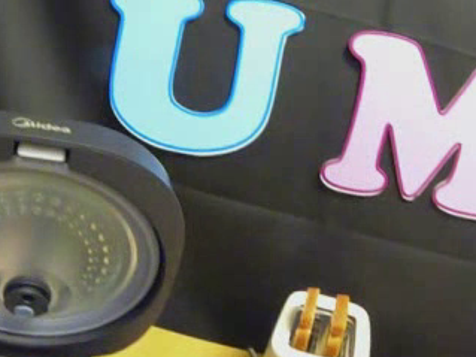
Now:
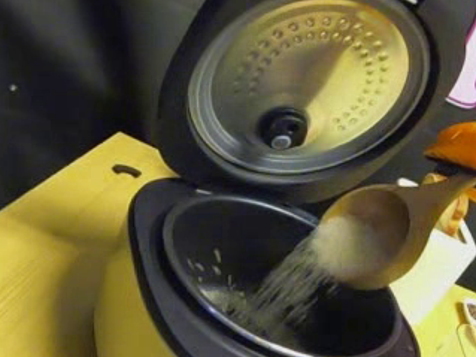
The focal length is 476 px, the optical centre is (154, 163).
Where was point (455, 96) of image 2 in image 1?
[351, 185]
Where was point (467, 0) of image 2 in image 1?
[344, 75]
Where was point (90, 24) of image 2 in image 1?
out of view
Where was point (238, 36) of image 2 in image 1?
out of view
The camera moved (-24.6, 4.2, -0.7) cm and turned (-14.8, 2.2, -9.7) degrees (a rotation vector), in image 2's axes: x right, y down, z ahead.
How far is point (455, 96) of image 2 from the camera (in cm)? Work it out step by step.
Same point in image 1: (351, 185)
Lens distortion: too large to triangulate
Estimated depth ≈ 74.2 cm
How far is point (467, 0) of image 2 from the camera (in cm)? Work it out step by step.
Same point in image 1: (344, 75)
Lens distortion: too large to triangulate
Estimated depth ≈ 67.6 cm
